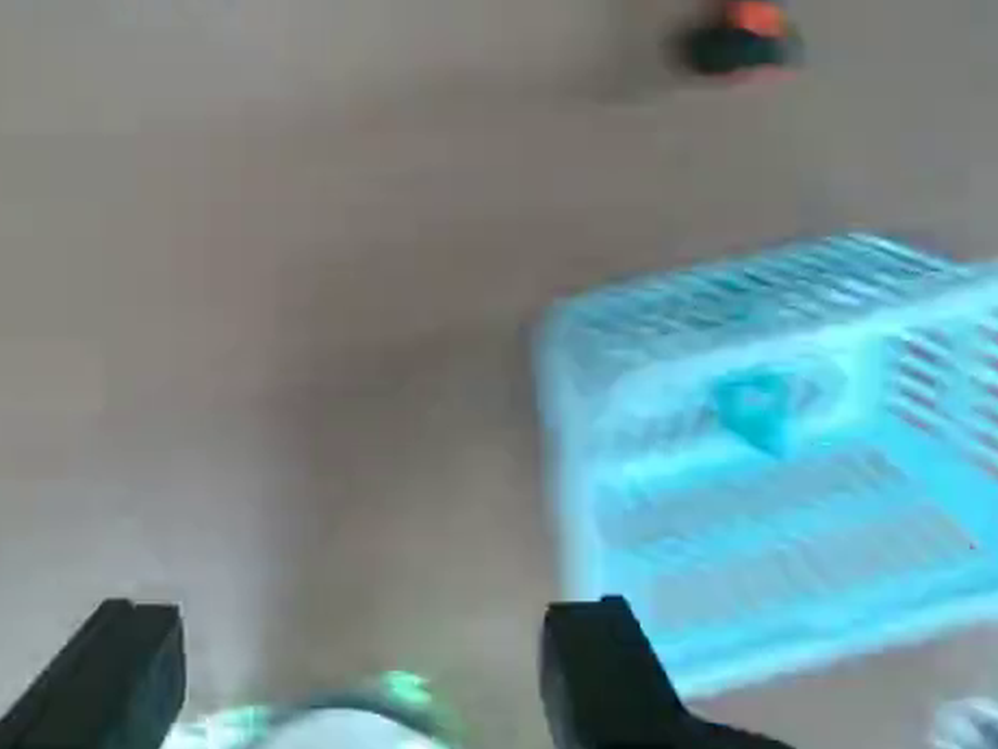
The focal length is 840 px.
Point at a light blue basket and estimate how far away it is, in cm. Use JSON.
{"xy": [827, 454], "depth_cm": 67.0}
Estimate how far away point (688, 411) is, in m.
0.643
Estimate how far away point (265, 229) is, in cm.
54.2
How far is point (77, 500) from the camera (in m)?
0.604
